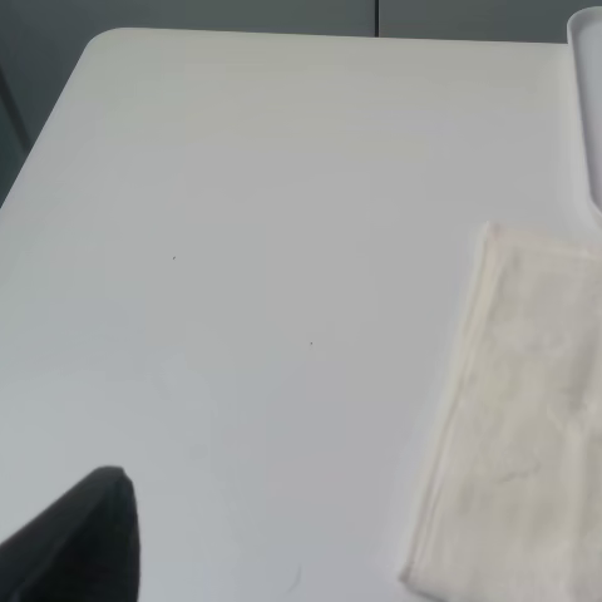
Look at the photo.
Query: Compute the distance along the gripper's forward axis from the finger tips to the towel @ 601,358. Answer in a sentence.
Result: Moving straight along its axis, the tool tip reaches the level of the towel @ 601,358 after 300 mm.
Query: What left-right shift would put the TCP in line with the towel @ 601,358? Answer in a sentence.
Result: To line the gripper up with the towel @ 601,358, it needs to move 145 mm to the right.
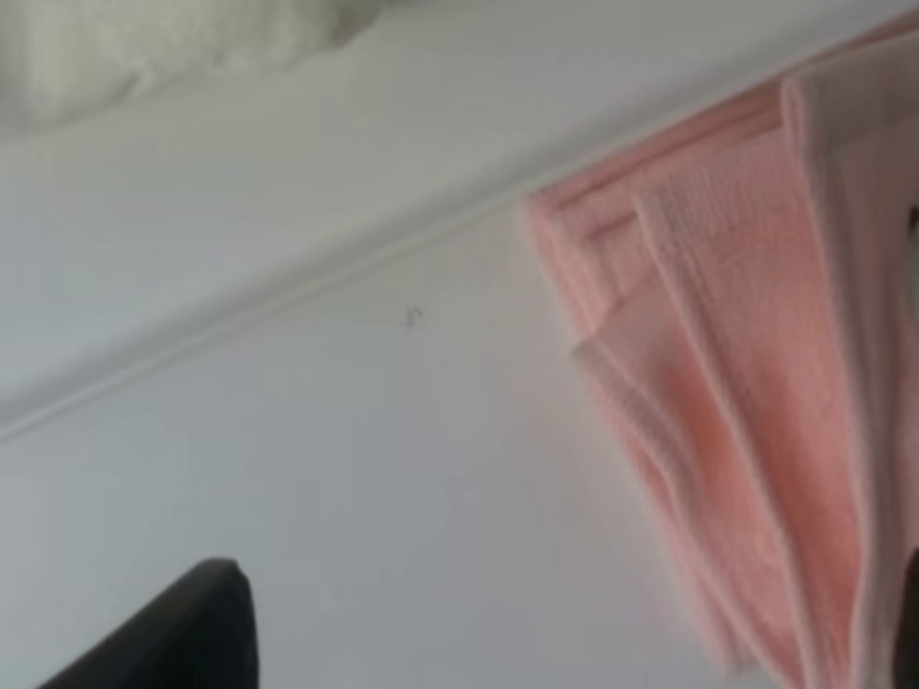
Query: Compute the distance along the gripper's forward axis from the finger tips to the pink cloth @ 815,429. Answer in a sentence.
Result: Moving straight along its axis, the tool tip reaches the level of the pink cloth @ 815,429 after 101 mm.
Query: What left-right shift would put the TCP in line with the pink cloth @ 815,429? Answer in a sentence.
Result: To line the gripper up with the pink cloth @ 815,429, it needs to move 60 mm to the right.
